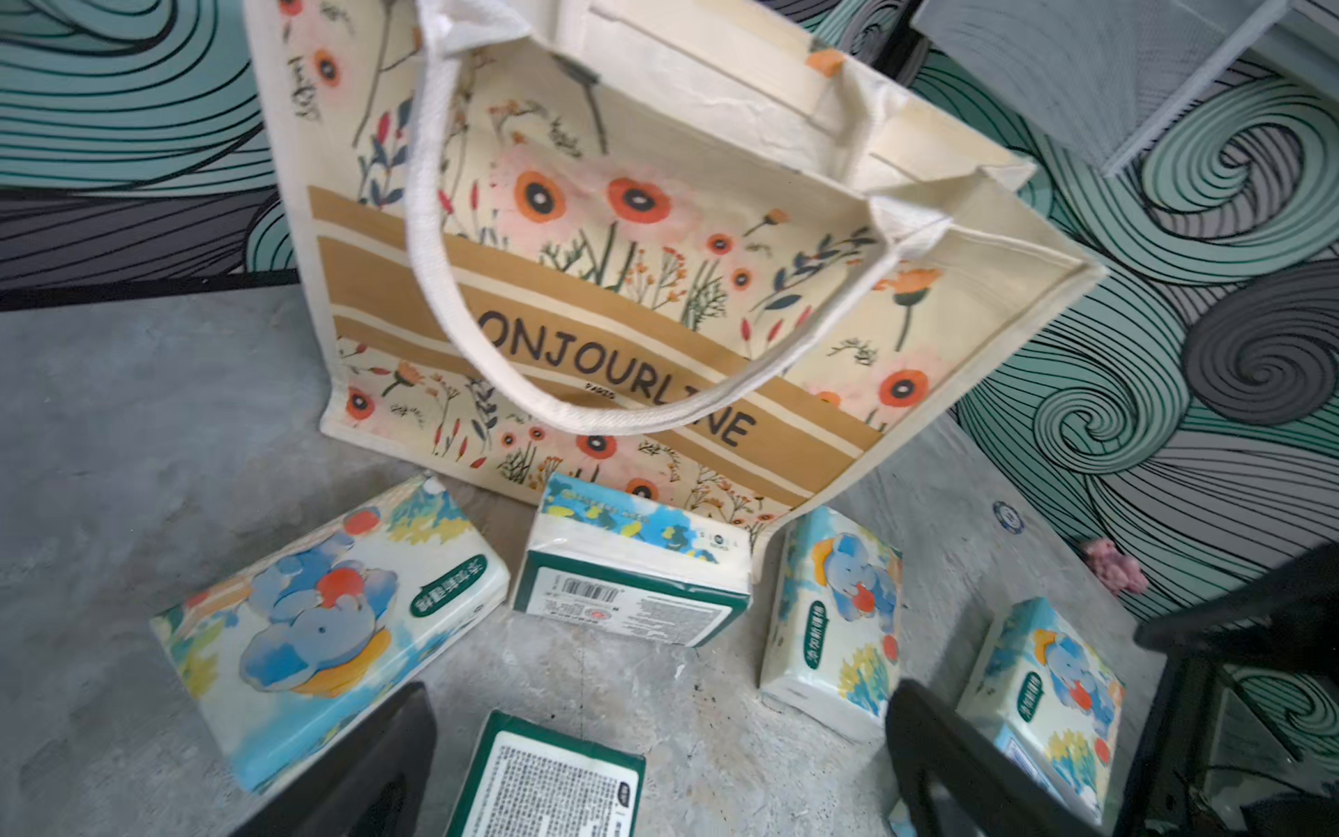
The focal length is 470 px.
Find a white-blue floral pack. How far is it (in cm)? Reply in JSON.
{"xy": [304, 637], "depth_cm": 23.2}
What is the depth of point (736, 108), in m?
0.27
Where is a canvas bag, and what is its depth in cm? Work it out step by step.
Location: (653, 257)
Opposite edges: (292, 236), (1011, 351)
Size in pixels = √((1011 - 292)² + (351 - 236)²) = 728 px
Real size ≈ 37.6 cm
Distance = focal length · real size / size in pixels = 470 · 37.6 / 728 = 24.3 cm
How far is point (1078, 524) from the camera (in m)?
0.63
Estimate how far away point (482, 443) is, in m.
0.37
